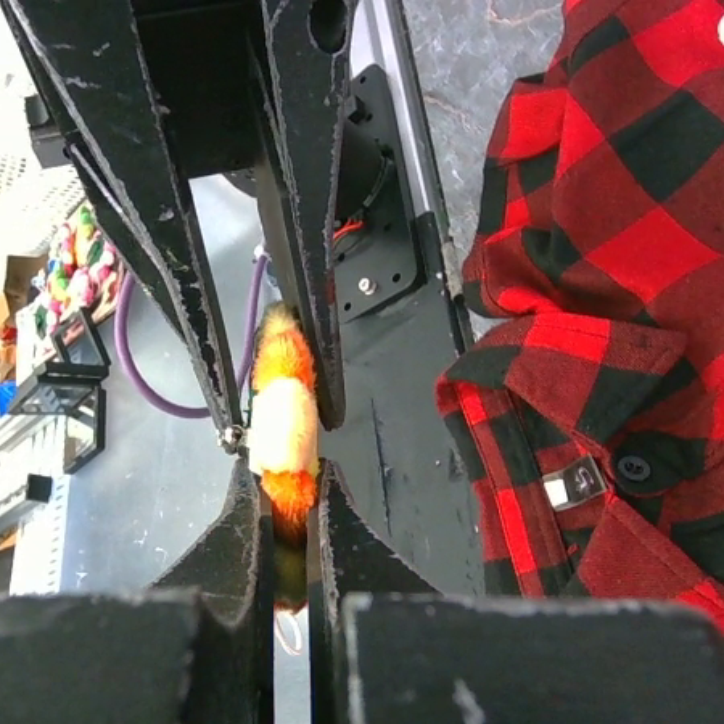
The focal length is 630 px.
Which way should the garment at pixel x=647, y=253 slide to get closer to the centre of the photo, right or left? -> left
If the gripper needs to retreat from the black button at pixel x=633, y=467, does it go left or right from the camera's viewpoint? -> left
